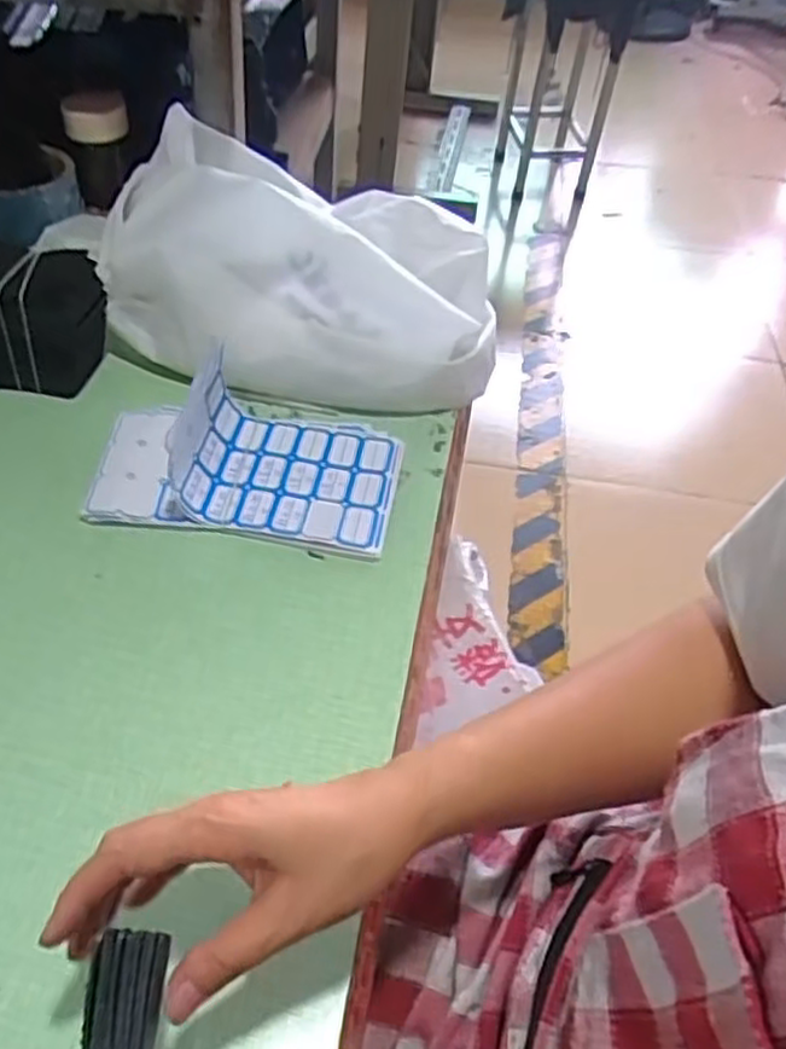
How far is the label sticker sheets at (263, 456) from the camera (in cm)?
61.0
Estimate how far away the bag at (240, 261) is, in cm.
70.3
